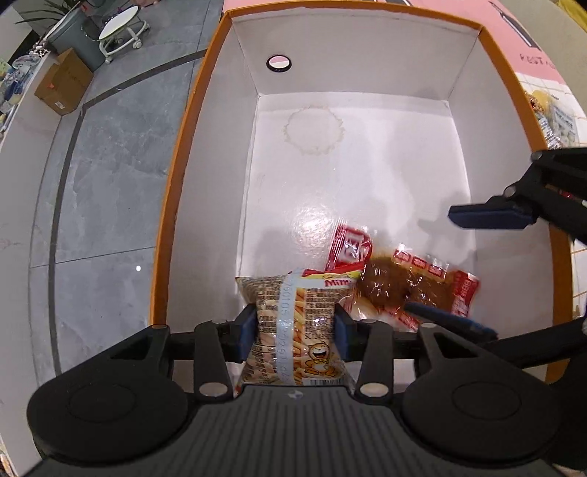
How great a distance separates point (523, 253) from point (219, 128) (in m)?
0.22

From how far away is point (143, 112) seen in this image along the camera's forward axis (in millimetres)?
809

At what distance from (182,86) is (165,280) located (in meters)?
0.97

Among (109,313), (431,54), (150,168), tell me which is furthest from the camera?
(150,168)

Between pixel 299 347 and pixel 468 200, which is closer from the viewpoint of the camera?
pixel 299 347

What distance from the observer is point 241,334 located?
4.21 inches

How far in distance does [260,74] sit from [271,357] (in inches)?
9.59

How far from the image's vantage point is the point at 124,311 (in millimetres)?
666

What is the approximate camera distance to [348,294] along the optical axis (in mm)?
143

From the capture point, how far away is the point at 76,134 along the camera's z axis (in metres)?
0.86

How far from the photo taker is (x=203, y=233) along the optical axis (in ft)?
0.52

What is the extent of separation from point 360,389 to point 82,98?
62.96 inches

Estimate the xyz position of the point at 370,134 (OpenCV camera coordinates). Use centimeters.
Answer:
(7.1, -10.5, 23.7)

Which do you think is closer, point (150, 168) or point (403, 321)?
point (403, 321)

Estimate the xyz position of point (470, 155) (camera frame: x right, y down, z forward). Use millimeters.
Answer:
(163, -84, 208)

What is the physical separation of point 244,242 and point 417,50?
230 millimetres

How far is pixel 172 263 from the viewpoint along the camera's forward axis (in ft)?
0.40

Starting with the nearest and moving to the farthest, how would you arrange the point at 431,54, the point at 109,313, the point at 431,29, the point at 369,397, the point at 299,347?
the point at 369,397 < the point at 299,347 < the point at 431,29 < the point at 431,54 < the point at 109,313

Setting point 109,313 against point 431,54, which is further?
point 109,313

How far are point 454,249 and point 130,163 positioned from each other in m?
0.93

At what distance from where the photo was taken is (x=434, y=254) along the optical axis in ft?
0.69

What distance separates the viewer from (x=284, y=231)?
0.23m

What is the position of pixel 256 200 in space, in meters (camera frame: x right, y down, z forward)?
(-0.033, -0.039, 0.237)
